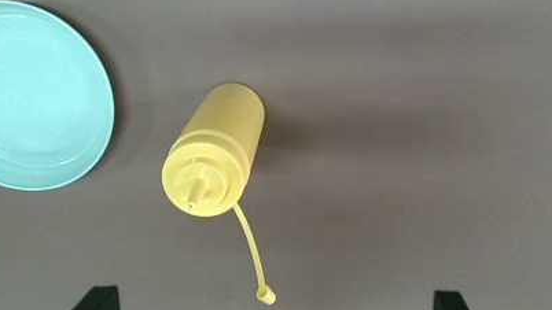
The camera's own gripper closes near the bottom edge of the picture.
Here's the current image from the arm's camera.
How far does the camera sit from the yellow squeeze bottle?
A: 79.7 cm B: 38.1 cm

B

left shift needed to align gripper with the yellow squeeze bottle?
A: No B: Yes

B

